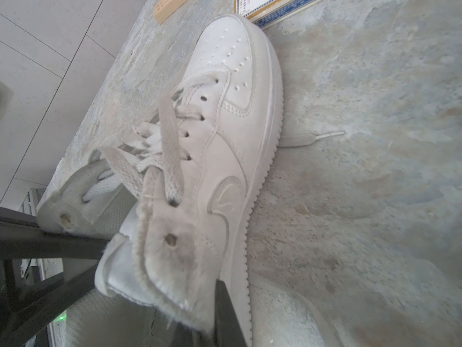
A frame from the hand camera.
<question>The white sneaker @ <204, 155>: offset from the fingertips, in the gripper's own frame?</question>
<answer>left: 0.002m, up: 0.039m and forward: 0.056m</answer>
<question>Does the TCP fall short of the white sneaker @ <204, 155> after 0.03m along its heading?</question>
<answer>yep</answer>
